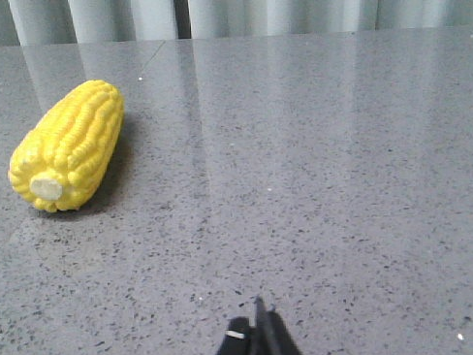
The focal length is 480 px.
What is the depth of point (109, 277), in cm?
23.7
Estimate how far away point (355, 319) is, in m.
0.204
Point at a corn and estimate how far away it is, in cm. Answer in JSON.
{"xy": [59, 164], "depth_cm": 26.8}
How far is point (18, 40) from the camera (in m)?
0.718
